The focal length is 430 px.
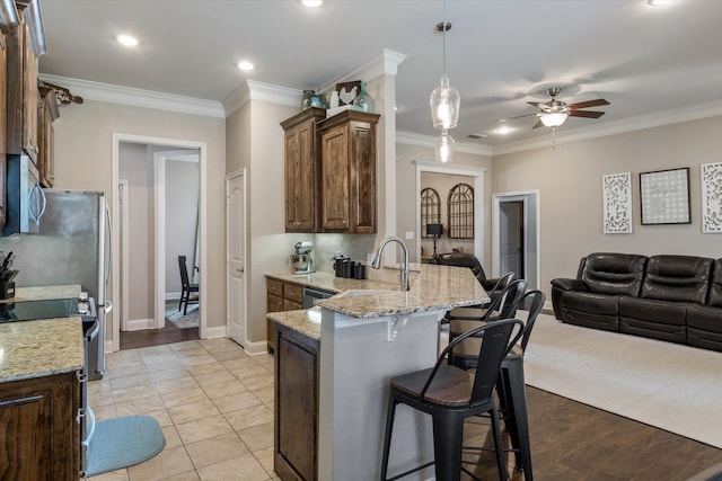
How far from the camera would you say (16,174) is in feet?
6.16

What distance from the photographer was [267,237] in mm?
4785

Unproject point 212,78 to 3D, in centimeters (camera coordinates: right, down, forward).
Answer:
(-156, -171, 448)

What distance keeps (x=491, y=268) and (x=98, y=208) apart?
649cm

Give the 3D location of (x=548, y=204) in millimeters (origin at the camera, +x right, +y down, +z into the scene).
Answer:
(3190, -613, 7254)

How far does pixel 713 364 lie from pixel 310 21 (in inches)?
194

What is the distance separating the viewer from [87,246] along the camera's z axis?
12.4 feet

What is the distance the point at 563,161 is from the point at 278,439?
6542 mm

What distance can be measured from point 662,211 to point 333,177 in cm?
469

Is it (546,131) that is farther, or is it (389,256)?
(546,131)

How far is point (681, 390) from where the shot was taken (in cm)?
355

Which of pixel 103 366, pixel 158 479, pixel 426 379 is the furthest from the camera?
pixel 103 366

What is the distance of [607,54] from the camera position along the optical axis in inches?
155

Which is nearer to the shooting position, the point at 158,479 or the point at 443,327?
the point at 158,479

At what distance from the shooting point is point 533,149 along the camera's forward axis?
24.5 feet

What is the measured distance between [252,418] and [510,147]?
662 centimetres

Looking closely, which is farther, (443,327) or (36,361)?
(443,327)

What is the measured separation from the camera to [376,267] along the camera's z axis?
2379 mm

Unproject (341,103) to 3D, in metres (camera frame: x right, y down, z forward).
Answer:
(-0.19, -1.35, 4.20)

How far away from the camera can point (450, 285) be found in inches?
99.3

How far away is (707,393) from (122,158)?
6.82 m

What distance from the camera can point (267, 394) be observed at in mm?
3510

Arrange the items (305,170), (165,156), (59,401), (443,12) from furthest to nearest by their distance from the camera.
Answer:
(165,156)
(305,170)
(443,12)
(59,401)
